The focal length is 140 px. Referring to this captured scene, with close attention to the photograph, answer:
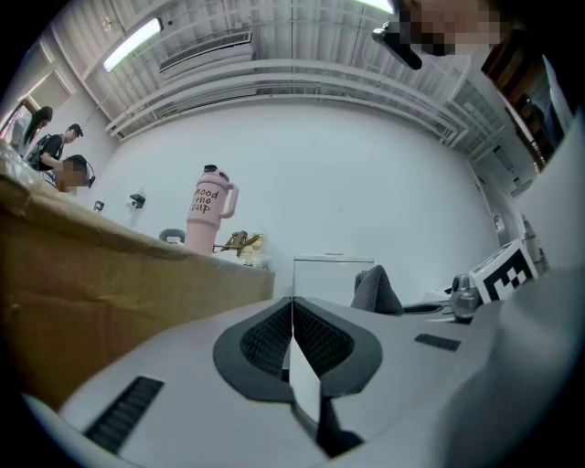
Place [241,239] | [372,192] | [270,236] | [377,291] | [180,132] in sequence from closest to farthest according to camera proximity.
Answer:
[377,291]
[241,239]
[270,236]
[372,192]
[180,132]

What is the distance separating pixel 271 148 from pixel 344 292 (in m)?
1.133

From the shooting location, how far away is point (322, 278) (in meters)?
0.530

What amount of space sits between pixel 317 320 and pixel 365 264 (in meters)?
0.563

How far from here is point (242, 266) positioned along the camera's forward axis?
21.8 cm

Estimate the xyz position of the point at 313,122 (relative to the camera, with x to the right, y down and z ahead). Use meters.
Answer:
(0.222, -1.095, 1.163)

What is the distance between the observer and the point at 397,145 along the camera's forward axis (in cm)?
112.1

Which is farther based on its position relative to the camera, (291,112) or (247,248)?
(291,112)

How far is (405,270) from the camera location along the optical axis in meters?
0.743

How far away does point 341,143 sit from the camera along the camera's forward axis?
3.503 ft

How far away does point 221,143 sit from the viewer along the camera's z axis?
106.5 cm

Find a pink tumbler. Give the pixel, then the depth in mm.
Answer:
(207,211), 303 mm

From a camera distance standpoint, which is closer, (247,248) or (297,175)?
(247,248)

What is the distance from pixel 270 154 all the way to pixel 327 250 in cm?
85.7

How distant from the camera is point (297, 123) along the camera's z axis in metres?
1.151

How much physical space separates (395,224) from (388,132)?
3.972 feet

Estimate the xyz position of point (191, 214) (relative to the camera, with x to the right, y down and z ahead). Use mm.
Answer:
(-243, -43, 290)

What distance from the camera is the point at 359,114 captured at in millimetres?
1284
